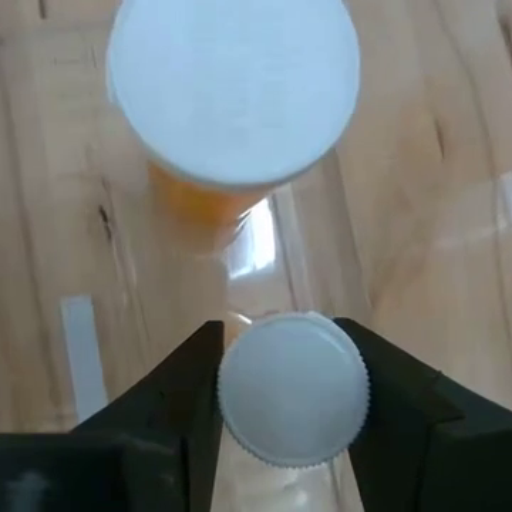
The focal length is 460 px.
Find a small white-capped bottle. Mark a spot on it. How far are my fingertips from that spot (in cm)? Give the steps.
Where the fingertips would meet: pixel (263, 337), depth ~ 10.9 cm
Small white-capped bottle: pixel (290, 387), depth ~ 8.2 cm
Ahead = object depth - fingertip depth = 8.2 - 10.9 = -2.7 cm
Right of the fingertips ~ 0.2 cm
Down from the fingertips ~ 0.4 cm
Distance = sqrt(ahead**2 + right**2 + down**2) = sqrt((-2.7)**2 + 0.2**2 + 0.4**2) = 2.7 cm
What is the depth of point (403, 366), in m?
0.078
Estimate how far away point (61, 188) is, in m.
0.149
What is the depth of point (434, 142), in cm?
16.8
